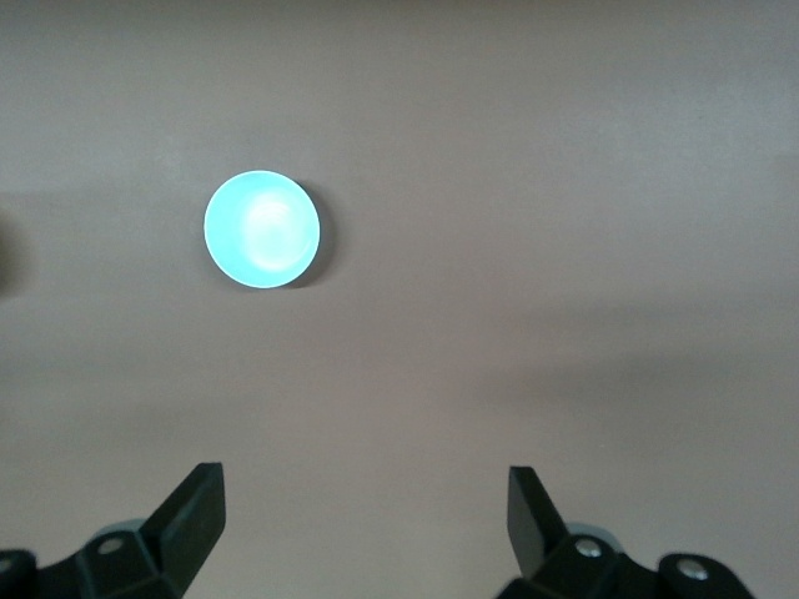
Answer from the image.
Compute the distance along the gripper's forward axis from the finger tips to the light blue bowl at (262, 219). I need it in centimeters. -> about 38.8 cm
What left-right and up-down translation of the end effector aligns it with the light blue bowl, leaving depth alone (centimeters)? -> 14.1 cm to the left, then 10.7 cm up
